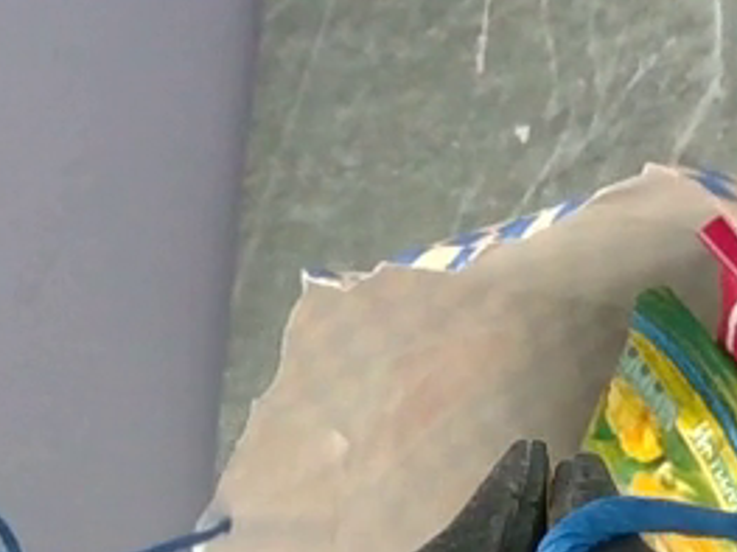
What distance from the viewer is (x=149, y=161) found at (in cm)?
94.3

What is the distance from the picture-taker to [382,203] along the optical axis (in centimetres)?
80.2

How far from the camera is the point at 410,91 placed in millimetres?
795

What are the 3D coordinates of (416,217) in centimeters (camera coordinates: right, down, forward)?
(3.4, -4.0, 76.8)

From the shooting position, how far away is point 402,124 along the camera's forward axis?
79.8 centimetres

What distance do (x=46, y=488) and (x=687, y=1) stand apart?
587mm

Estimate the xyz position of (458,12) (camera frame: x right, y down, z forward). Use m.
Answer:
(0.063, -0.180, 0.767)

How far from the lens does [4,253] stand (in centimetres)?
87.1

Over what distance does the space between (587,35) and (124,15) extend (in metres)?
0.424

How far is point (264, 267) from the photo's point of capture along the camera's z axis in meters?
0.909

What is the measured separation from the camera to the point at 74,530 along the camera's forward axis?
34.91 inches

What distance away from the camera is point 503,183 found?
27.76 inches

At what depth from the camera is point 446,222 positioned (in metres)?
0.743

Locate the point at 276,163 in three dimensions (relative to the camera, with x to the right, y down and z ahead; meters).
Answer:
(-0.070, -0.089, 0.919)
